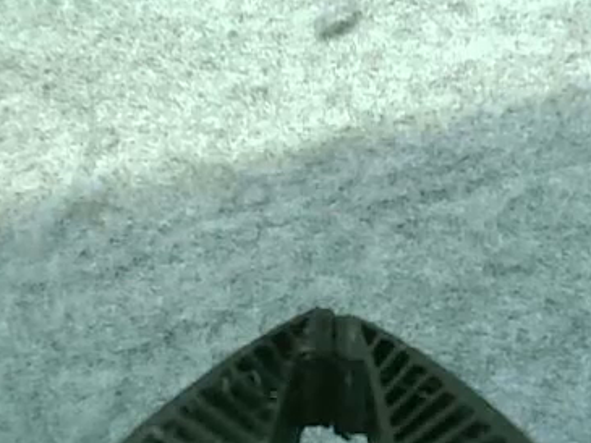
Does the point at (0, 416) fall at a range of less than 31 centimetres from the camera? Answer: yes
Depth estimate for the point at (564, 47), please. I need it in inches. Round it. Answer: 7 inches
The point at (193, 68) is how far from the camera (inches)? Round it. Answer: 8 inches
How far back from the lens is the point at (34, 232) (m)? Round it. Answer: 0.19 metres
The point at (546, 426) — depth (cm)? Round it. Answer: 16 centimetres
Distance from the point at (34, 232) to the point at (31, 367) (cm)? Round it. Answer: 3 centimetres
